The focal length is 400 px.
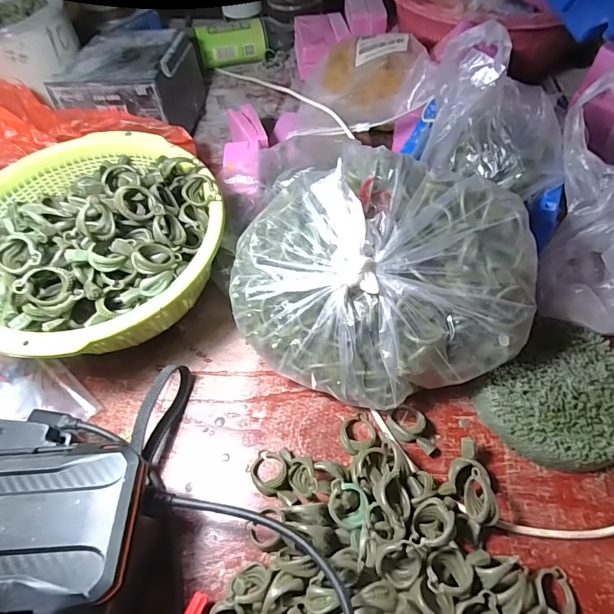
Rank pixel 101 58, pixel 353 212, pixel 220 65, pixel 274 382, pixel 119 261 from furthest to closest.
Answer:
pixel 220 65 → pixel 101 58 → pixel 274 382 → pixel 119 261 → pixel 353 212

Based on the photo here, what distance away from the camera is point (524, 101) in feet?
0.91

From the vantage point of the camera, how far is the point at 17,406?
11.75 inches

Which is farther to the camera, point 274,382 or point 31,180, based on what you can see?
point 31,180

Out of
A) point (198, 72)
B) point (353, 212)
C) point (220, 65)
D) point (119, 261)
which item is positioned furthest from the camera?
point (220, 65)

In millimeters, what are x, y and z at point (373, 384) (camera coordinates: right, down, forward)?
(43, 50, 260)

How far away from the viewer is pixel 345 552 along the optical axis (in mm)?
225

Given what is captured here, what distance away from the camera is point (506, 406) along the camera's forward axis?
0.27 m

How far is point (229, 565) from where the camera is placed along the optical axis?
0.24 metres

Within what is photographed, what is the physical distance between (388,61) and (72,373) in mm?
407

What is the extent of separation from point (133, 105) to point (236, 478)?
1.236ft

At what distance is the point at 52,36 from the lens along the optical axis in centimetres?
41.6

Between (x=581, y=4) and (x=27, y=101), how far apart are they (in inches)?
20.51

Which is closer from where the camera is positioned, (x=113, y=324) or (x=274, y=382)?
(x=113, y=324)

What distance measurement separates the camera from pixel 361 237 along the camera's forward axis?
236mm

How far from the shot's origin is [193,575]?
24.0 centimetres

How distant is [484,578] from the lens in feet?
0.71

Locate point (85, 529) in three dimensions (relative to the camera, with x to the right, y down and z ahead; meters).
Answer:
(-0.105, 0.105, 0.191)

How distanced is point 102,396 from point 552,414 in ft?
1.03

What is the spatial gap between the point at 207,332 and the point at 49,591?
195 mm

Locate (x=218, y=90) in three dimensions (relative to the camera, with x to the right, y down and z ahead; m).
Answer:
(-0.121, -0.293, 0.547)

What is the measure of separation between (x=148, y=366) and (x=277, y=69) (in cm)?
46.3

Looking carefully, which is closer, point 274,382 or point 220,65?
point 274,382
